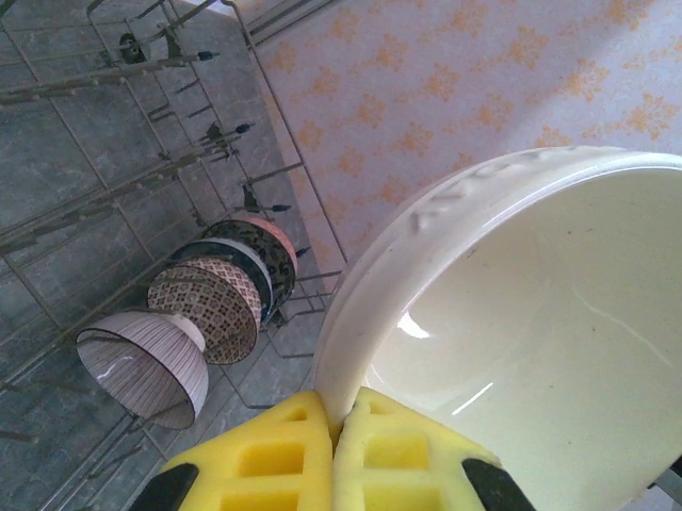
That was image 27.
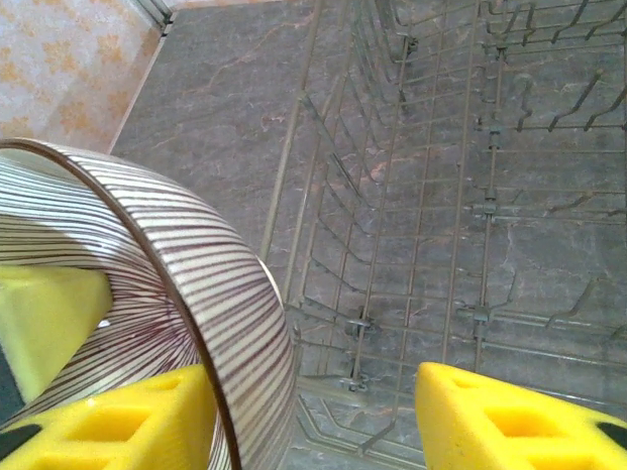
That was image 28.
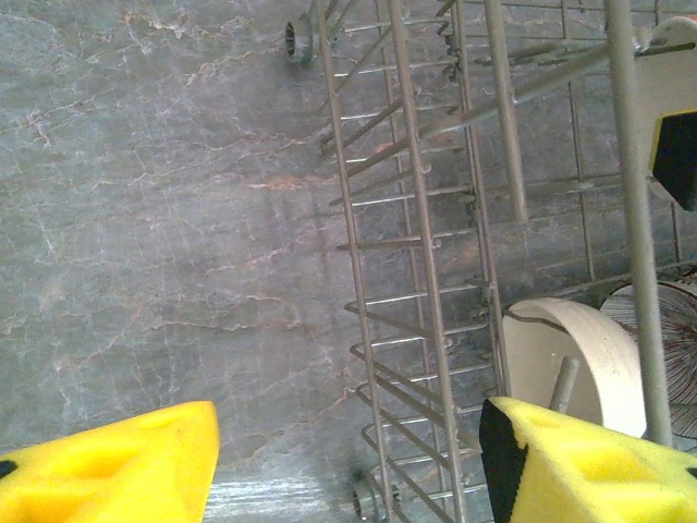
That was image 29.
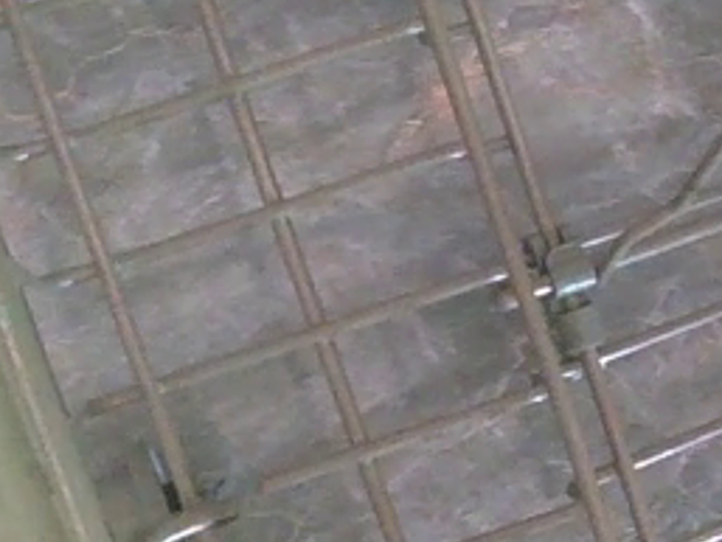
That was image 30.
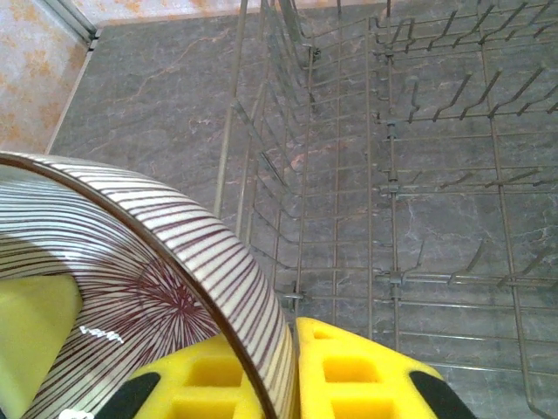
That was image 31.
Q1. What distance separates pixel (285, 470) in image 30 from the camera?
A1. 29.0 cm

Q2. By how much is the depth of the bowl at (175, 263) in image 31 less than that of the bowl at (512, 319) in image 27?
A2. 9.2 cm

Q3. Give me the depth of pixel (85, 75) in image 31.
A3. 64.4 cm

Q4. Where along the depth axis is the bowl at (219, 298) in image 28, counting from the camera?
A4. 7.1 cm

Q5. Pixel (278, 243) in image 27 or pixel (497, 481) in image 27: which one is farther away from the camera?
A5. pixel (278, 243) in image 27

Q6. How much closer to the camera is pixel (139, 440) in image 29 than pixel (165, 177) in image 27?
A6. 43.0 cm

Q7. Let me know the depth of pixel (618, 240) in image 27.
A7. 11.8 cm

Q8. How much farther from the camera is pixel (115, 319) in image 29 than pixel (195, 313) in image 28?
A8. 21.2 cm

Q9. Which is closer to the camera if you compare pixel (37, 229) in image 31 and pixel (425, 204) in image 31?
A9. pixel (37, 229) in image 31

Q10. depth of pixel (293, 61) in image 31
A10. 51.4 cm

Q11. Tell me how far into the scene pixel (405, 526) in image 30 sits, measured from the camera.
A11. 29.5 cm

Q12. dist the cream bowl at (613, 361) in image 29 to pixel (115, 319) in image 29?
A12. 30.6 cm

